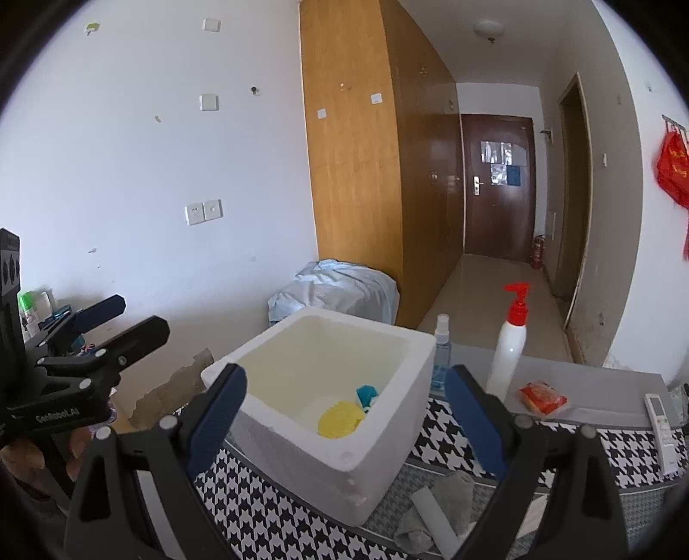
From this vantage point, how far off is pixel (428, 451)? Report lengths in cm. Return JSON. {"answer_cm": 29}
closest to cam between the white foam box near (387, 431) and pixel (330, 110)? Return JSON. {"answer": "white foam box near (387, 431)"}
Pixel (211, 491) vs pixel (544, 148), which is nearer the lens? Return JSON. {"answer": "pixel (211, 491)"}
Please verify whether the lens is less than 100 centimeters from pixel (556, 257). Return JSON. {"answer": false}
